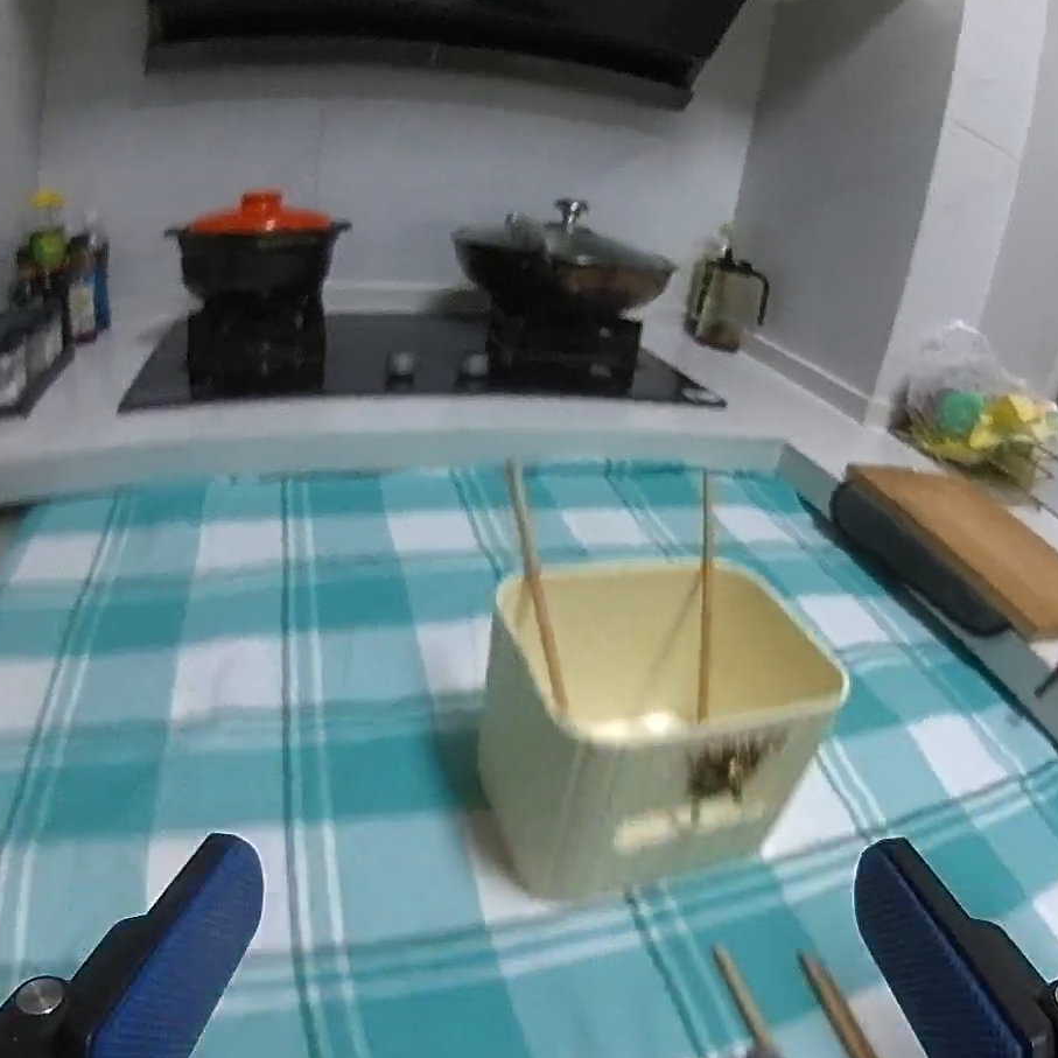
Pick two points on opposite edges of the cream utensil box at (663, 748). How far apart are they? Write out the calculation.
True size ~ 17.3 cm
Endpoints: (660, 564), (666, 876)
Size in pixels = sqrt((666 - 660)**2 + (876 - 564)**2) = 312 px
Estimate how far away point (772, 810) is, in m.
0.375
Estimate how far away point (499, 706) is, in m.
0.364
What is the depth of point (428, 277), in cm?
112.6
